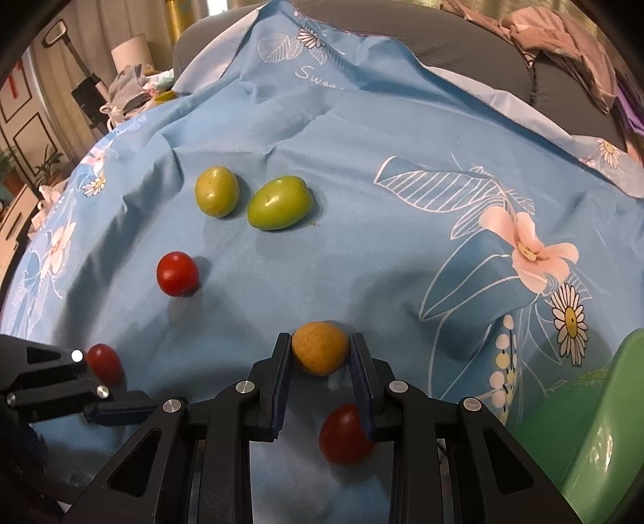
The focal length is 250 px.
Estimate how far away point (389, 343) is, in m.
0.126
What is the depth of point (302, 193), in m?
0.151
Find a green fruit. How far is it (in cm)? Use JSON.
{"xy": [282, 202], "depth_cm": 14.9}
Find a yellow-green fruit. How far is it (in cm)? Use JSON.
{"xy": [217, 186], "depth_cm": 15.8}
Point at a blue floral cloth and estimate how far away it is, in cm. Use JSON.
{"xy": [484, 260], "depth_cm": 11.8}
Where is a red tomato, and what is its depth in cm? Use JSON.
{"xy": [345, 444], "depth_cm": 8.7}
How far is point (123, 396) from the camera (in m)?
0.086
